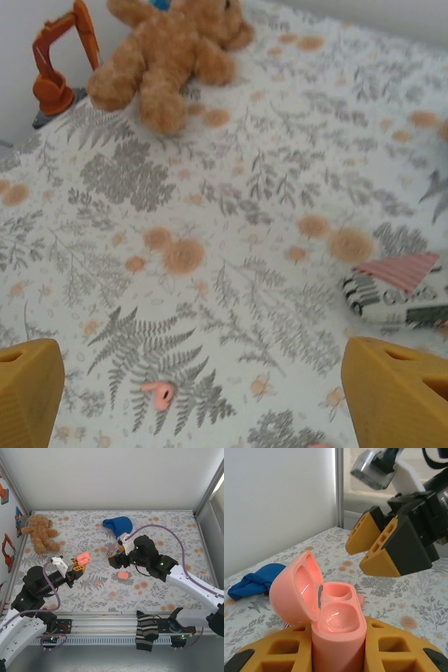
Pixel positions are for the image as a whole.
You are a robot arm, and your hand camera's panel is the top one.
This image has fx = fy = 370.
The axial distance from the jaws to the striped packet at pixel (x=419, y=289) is 17.4 cm.
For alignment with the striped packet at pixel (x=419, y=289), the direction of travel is right.
